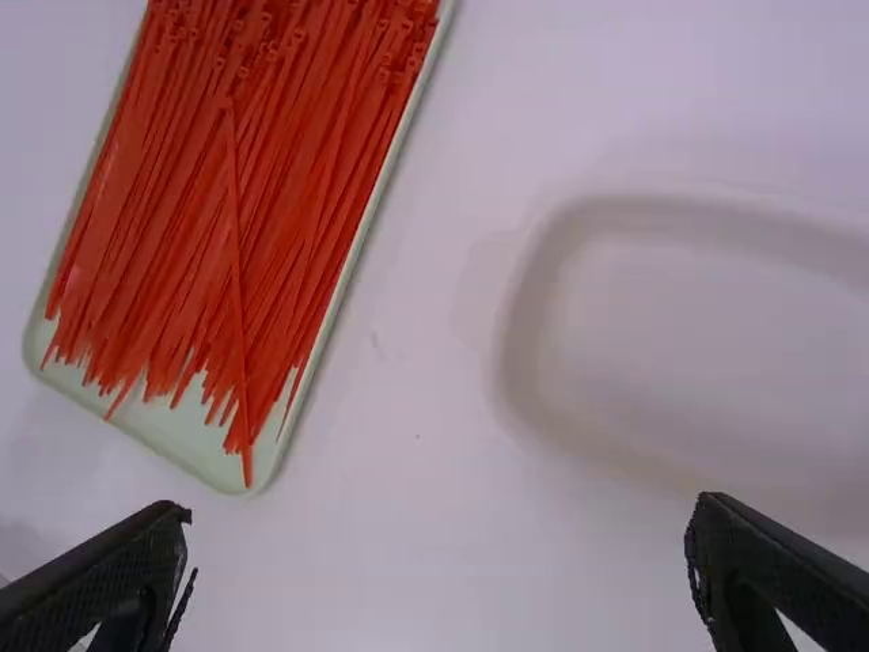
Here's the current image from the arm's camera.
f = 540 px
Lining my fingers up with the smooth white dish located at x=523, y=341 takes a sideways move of 1.8 inches to the right.
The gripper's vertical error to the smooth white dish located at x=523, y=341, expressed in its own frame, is 2.2 inches down.
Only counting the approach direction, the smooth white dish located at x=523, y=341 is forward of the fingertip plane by 7.2 inches.
